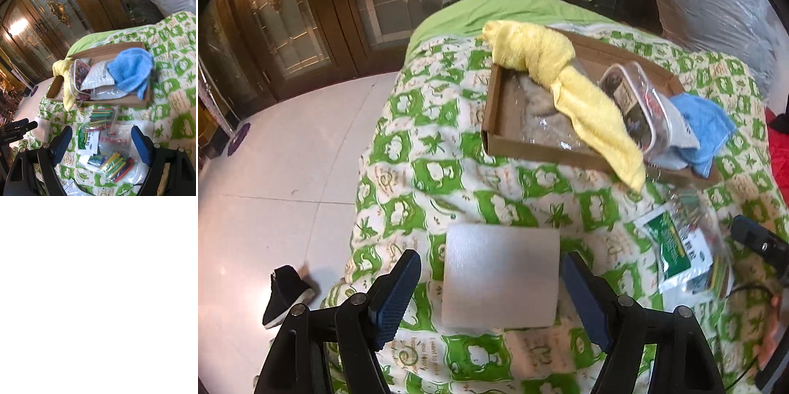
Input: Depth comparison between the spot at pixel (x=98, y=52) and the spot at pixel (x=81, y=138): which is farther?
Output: spot at pixel (x=98, y=52)
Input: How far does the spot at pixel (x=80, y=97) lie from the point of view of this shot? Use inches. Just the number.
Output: 8.2
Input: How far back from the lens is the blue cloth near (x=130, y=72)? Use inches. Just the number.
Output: 6.8
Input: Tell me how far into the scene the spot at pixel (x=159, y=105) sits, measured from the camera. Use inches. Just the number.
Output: 6.1
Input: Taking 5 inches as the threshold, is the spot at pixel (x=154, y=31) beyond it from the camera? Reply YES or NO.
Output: YES
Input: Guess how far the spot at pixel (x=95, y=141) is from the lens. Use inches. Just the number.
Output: 5.7
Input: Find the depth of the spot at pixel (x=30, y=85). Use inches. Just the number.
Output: 80.9
